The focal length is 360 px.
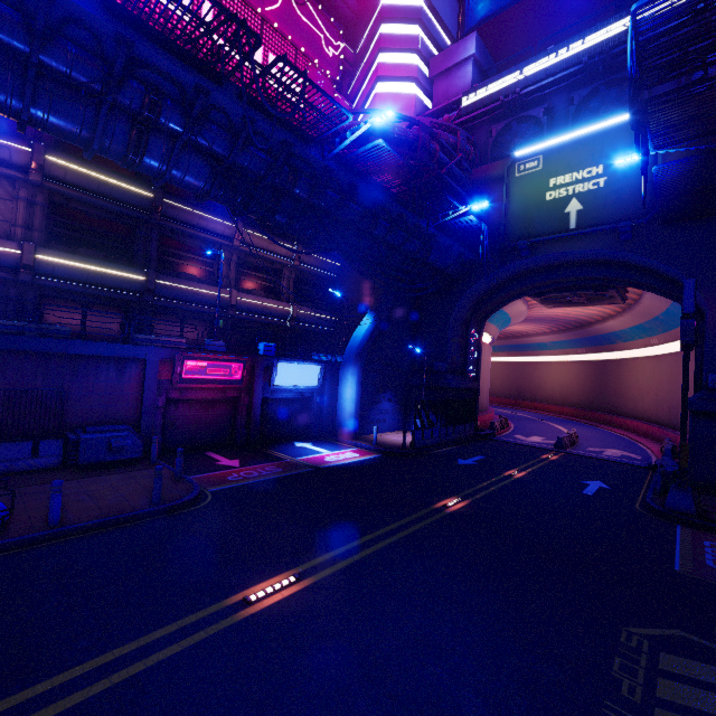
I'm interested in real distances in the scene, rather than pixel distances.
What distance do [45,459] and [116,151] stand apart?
10.8 metres

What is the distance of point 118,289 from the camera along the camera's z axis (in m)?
19.3

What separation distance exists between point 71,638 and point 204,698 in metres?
2.57

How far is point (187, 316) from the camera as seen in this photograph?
2273 cm

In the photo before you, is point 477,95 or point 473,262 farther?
point 477,95

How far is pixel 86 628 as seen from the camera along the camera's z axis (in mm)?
5785

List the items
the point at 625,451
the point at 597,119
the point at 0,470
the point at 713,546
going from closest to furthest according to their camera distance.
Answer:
1. the point at 713,546
2. the point at 0,470
3. the point at 597,119
4. the point at 625,451

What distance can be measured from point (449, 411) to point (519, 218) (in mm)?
13154

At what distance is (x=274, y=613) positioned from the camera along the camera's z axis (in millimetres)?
6422

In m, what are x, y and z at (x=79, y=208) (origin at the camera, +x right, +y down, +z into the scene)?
(-14.44, -7.76, 18.59)

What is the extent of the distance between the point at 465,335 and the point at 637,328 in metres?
19.4

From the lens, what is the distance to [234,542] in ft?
29.1

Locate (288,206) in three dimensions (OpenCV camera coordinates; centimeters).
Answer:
(-294, -638, 1508)

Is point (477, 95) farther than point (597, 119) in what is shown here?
Yes

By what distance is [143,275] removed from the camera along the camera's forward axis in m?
19.9

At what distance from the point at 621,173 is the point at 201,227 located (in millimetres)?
23957

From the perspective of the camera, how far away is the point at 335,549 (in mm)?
8820

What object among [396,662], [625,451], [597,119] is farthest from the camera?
[625,451]

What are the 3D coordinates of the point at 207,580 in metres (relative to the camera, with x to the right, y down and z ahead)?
(-3.05, 4.51, 7.27)

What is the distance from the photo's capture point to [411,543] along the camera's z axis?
9445mm

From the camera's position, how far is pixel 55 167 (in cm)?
1697

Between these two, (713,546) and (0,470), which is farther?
(0,470)

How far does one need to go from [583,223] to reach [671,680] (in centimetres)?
2040
